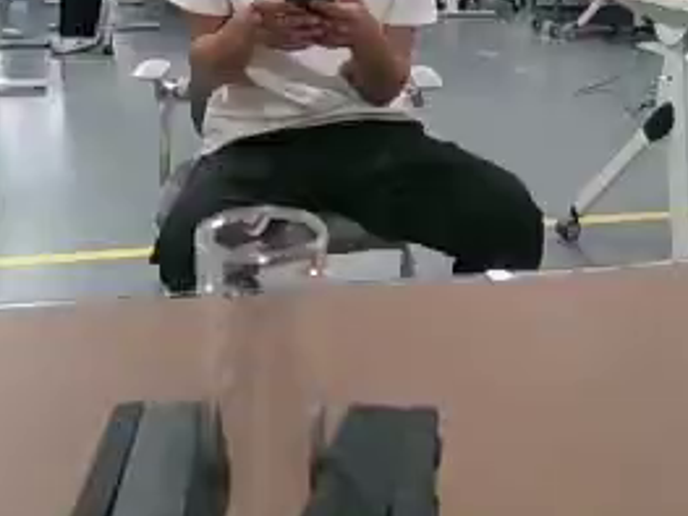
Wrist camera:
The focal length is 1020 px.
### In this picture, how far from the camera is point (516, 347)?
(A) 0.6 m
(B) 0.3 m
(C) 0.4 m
(A)

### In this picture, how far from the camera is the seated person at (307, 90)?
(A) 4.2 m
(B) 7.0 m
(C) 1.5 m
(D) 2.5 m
(C)

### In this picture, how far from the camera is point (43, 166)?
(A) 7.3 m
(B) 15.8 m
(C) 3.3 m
(C)

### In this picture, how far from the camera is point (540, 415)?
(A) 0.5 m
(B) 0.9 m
(A)

